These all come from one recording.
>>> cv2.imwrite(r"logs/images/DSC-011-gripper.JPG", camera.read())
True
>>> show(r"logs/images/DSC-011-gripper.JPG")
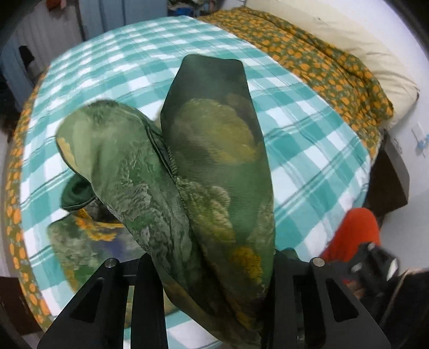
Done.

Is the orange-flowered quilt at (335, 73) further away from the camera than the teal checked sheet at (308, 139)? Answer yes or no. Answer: Yes
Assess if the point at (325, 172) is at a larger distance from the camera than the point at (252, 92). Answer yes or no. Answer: No
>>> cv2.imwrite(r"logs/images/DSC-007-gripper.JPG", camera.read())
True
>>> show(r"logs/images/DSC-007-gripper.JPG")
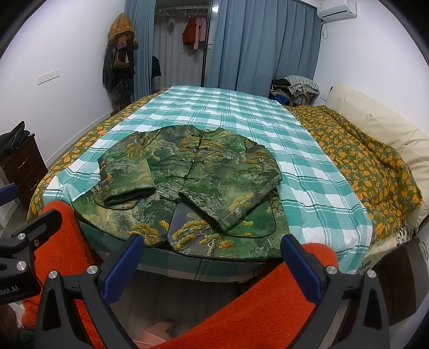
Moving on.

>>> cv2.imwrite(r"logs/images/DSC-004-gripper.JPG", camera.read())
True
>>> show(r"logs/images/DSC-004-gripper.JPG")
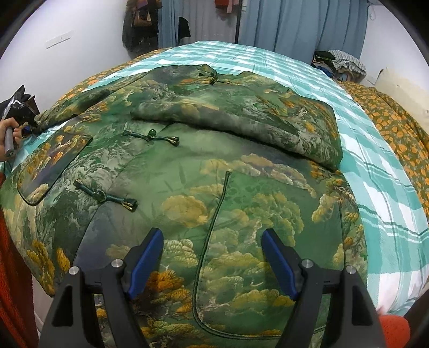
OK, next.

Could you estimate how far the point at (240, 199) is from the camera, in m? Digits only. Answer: 0.139
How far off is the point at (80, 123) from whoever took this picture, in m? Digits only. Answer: 0.218
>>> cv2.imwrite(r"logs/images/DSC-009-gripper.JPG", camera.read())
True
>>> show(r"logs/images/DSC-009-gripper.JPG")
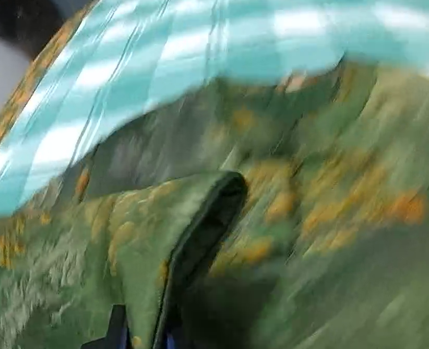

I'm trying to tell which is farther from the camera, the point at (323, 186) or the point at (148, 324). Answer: point at (323, 186)
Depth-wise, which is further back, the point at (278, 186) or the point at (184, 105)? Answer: point at (184, 105)
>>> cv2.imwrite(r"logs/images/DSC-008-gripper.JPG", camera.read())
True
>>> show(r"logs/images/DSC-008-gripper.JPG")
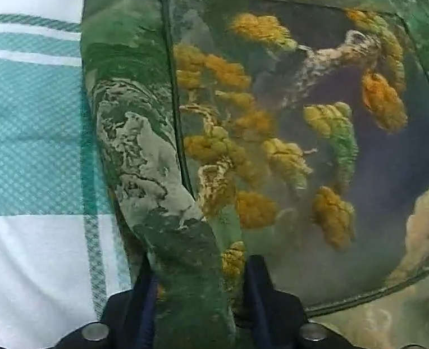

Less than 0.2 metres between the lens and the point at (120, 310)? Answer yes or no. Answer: Yes
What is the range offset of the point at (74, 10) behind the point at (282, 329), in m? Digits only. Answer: 0.074
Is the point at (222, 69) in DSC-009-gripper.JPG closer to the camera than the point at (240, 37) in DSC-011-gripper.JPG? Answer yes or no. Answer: Yes
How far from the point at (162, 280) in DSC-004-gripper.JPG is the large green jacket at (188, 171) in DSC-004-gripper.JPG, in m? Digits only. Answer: 0.098
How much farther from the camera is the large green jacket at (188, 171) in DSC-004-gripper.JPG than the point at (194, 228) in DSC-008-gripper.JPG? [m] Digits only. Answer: 0.049
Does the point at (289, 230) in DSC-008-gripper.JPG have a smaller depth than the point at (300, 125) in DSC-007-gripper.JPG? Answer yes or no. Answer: Yes
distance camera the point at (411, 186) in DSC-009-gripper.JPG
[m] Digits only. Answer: 0.190
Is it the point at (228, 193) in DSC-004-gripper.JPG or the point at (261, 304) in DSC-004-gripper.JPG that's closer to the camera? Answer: point at (261, 304) in DSC-004-gripper.JPG
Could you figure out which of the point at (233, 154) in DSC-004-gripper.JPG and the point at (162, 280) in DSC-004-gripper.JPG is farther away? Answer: point at (233, 154) in DSC-004-gripper.JPG
